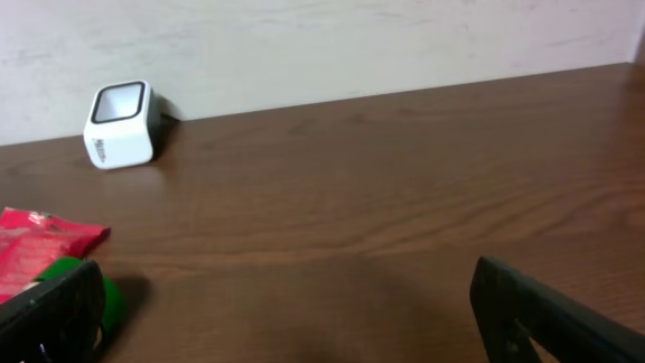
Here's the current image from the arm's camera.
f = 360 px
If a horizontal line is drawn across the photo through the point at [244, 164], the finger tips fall below it.
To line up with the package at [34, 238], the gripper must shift left.
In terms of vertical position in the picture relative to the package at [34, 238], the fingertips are further down.
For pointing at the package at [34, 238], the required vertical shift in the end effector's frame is down.
